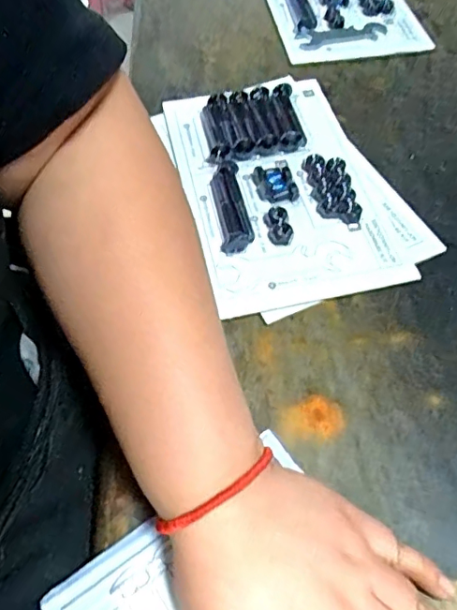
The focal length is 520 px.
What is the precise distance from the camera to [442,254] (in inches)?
15.46

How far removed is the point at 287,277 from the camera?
38.1cm

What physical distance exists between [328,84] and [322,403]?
1.062 feet

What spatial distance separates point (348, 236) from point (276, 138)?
0.108 m

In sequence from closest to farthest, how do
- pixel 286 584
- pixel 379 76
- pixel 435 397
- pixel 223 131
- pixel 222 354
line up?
pixel 286 584 < pixel 222 354 < pixel 435 397 < pixel 223 131 < pixel 379 76

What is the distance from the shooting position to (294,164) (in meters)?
0.437

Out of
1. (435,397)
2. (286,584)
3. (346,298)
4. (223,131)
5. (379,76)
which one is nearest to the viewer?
(286,584)

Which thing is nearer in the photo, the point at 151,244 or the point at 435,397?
the point at 151,244

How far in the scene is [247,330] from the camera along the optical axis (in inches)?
14.34

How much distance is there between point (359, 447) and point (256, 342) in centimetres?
9.3

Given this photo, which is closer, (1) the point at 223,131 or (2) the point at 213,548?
(2) the point at 213,548

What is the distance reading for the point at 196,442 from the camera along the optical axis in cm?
25.2

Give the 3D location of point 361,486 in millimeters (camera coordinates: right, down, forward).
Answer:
(77, 104, 308)

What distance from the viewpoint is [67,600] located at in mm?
269

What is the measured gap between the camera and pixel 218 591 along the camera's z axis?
23.9 centimetres

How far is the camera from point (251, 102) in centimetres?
46.7

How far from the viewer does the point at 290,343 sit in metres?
0.360

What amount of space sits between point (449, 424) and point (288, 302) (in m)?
0.127

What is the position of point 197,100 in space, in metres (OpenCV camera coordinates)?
(-0.030, -0.193, 0.484)

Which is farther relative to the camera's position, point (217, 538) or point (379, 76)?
point (379, 76)

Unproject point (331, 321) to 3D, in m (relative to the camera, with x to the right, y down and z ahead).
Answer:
(0.072, 0.011, 0.366)

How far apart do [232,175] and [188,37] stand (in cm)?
24.1

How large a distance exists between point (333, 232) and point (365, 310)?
0.226 ft
